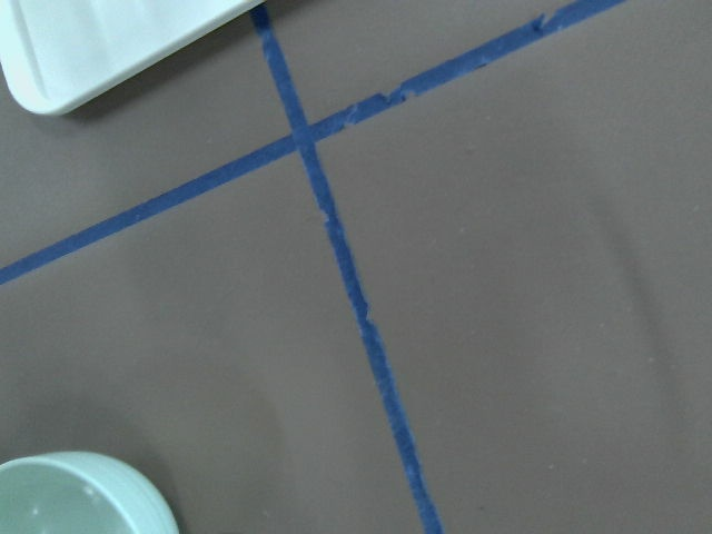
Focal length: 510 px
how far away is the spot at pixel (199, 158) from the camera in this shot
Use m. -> 0.301 m
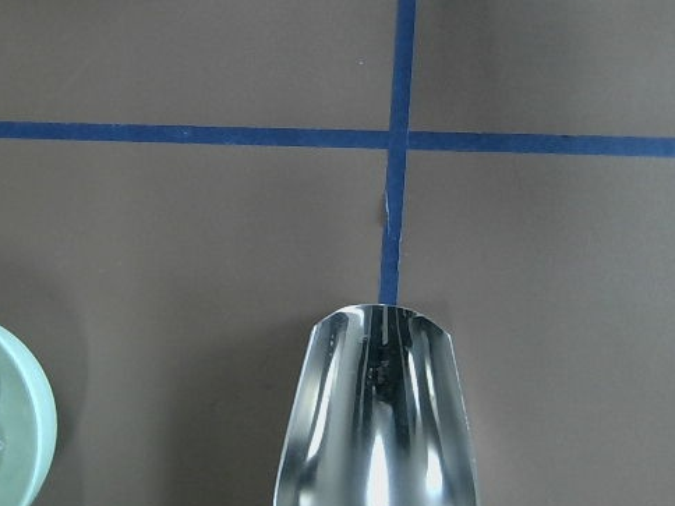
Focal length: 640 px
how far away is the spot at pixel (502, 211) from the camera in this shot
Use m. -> 0.348 m
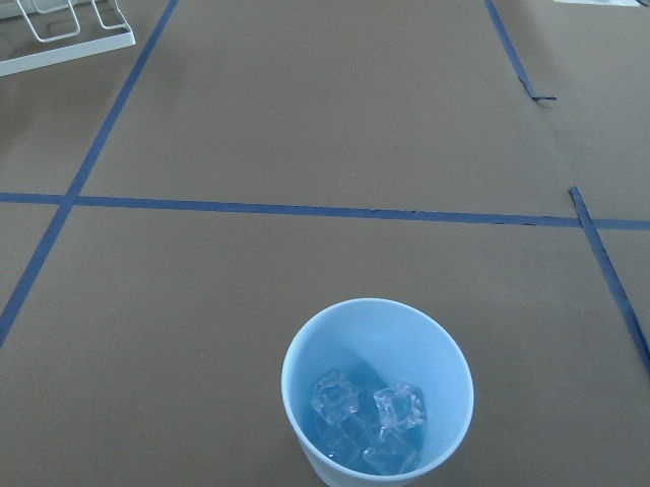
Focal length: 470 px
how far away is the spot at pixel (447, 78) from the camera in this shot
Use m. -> 0.495 m
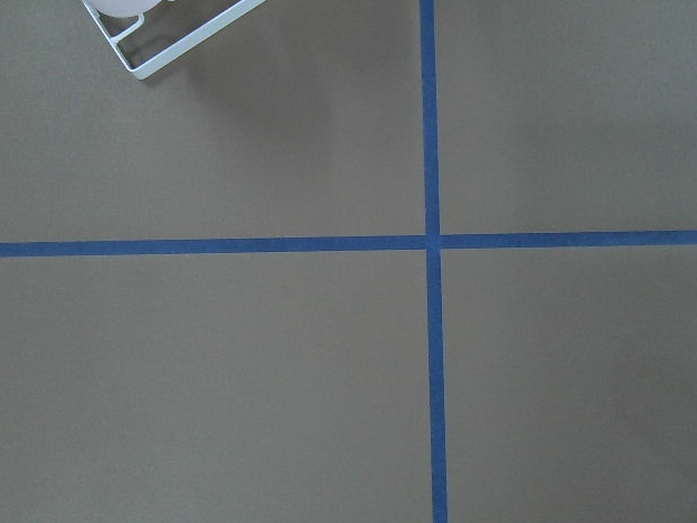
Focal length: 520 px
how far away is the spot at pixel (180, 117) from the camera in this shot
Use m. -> 0.369 m
